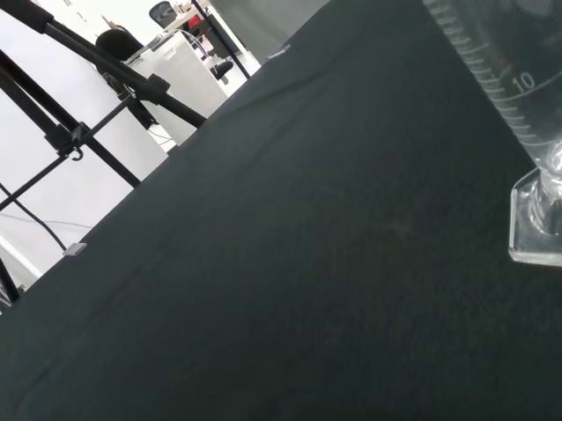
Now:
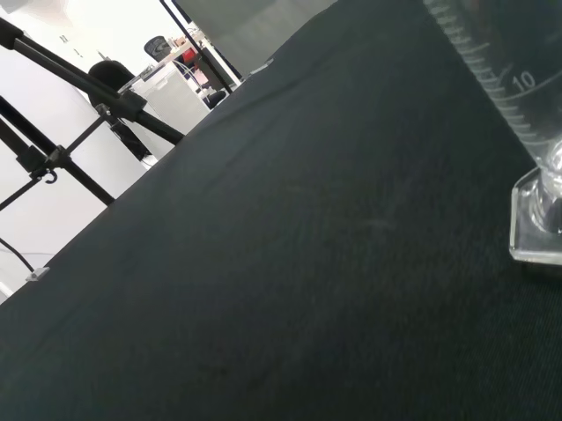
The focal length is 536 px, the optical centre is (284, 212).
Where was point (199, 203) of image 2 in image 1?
[231, 193]
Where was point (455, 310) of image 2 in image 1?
[463, 306]
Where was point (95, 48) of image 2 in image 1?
[100, 13]
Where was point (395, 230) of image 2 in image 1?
[414, 235]
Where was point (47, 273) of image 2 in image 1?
[84, 249]
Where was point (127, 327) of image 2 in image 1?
[177, 304]
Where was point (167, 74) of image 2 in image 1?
[176, 44]
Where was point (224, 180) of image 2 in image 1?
[252, 172]
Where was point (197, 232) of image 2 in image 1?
[233, 222]
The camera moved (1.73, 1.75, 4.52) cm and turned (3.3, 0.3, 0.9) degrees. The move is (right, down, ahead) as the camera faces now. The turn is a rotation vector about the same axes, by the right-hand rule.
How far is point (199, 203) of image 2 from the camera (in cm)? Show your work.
Match in image 1: (231, 193)
Lens distortion: small
Without the rotation = (231, 193) rotated by (-3.3, -0.3, -0.9) degrees = (228, 225)
Disparity in x = 228 - 199 = 29 px
Pixels from centre = 228 - 284 = -56 px
Depth = (focal length × move right - pixels from centre × move ahead) / disparity = (536 × 1.73 - (-56) × 4.52) / 29 = (927.28 - (-253.12)) / 29 = 1180.4 / 29 = 40.7 cm
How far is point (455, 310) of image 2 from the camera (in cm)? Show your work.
Match in image 1: (463, 306)
Lens distortion: small
Without the rotation = (463, 306) rotated by (-3.3, -0.3, -0.9) degrees = (464, 335)
Disparity in y = 335 - 310 = 25 px
Pixels from centre = 335 - 212 = 123 px
Depth = (focal length × move down - pixels from centre × move ahead) / disparity = (536 × 1.75 - 123 × 4.52) / 25 = (938 - 555.96) / 25 = 382.04 / 25 = 15.3 cm
